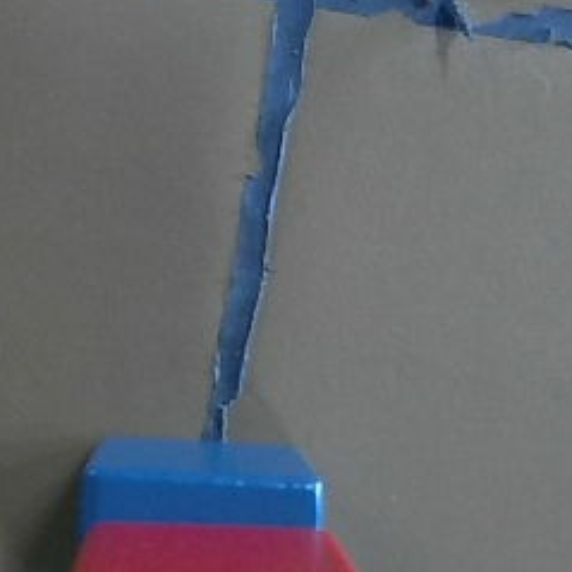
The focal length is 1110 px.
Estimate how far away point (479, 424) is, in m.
0.277
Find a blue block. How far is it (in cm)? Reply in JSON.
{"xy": [140, 479], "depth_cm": 22.5}
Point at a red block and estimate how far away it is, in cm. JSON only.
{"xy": [132, 563], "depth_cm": 19.5}
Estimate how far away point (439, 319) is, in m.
0.276
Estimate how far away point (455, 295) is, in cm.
27.6
